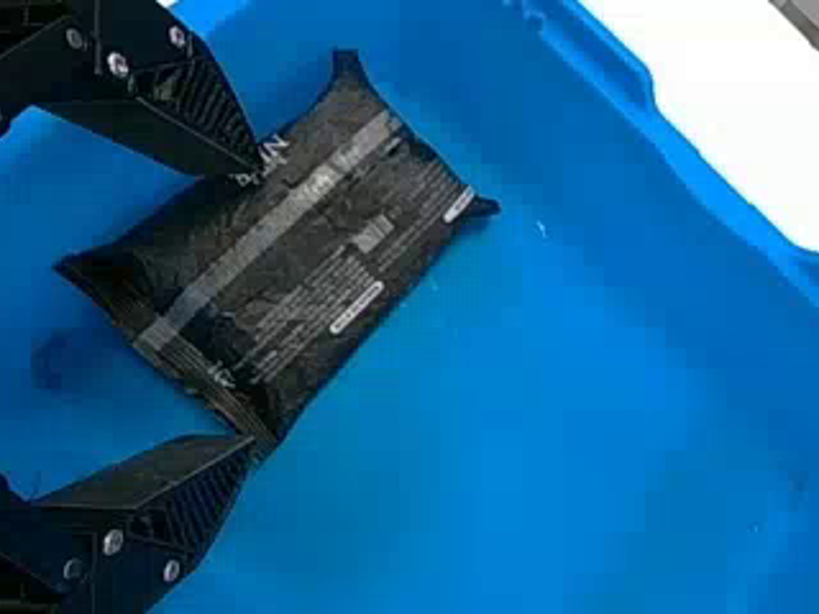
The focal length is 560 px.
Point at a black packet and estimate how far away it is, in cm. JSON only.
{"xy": [249, 285], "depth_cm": 18.2}
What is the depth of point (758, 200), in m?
0.29
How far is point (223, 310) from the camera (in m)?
0.18
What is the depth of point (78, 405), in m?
0.19
